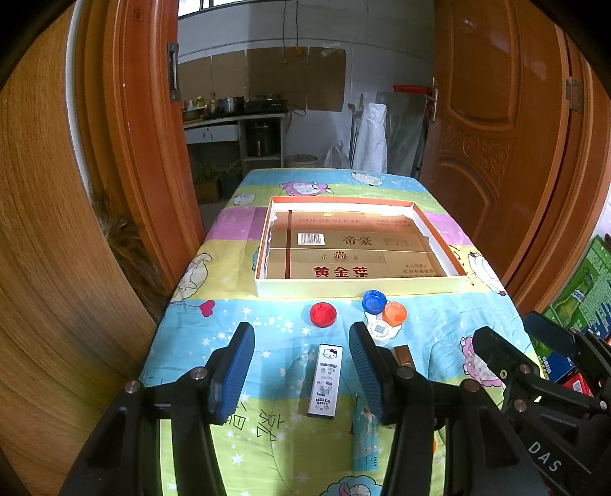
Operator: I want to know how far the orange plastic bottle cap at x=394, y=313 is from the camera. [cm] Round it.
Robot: 27cm
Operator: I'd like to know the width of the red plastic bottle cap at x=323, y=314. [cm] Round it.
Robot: 3cm
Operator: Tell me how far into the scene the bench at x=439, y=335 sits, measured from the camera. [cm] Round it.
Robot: 25cm
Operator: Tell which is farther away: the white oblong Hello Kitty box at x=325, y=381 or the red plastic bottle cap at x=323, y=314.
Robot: the red plastic bottle cap
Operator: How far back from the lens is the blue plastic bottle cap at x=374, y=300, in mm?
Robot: 280mm
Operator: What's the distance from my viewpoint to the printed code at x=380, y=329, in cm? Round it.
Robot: 25cm
